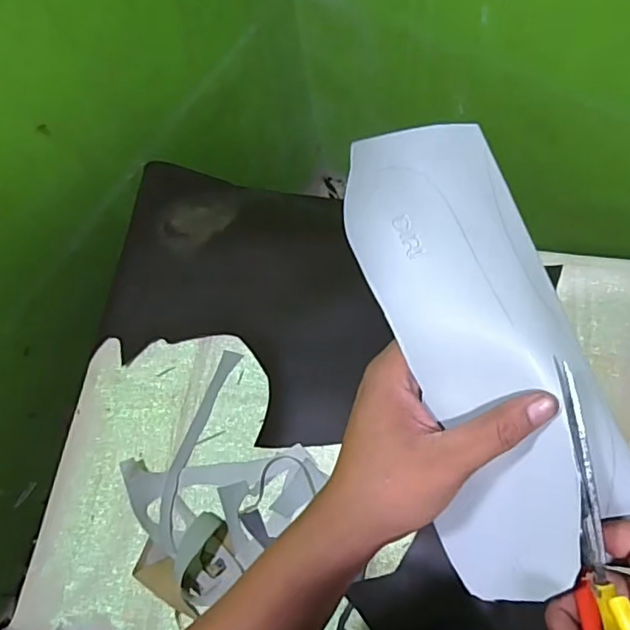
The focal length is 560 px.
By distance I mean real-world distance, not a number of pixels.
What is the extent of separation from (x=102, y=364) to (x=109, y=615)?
326 mm

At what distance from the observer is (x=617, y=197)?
1142 millimetres

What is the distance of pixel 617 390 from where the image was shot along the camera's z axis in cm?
72.9

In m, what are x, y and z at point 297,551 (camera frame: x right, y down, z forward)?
(-0.008, 0.129, 0.300)

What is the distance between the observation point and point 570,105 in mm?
1059

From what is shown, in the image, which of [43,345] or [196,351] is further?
[43,345]

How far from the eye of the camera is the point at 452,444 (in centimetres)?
27.0

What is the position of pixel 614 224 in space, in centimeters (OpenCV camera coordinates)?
(65.5, -19.3, 118.6)

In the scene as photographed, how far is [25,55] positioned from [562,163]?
955 mm

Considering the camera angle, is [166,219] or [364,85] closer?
[166,219]

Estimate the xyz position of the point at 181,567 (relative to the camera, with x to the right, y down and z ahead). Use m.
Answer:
(-0.155, 0.303, 0.668)

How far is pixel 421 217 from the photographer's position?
29.0 cm

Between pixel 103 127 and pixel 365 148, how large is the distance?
790mm

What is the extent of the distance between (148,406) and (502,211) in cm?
62.2

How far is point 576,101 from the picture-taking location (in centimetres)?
104.9

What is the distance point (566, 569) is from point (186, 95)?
41.66 inches

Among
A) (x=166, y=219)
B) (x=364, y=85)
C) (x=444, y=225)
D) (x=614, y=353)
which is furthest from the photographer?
(x=364, y=85)

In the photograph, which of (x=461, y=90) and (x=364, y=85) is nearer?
(x=461, y=90)

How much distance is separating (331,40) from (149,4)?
505 mm

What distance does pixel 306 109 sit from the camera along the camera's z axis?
1.49 m

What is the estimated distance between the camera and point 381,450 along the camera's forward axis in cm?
28.3

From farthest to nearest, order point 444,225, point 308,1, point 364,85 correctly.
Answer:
point 364,85 > point 308,1 > point 444,225

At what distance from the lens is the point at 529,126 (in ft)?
3.73
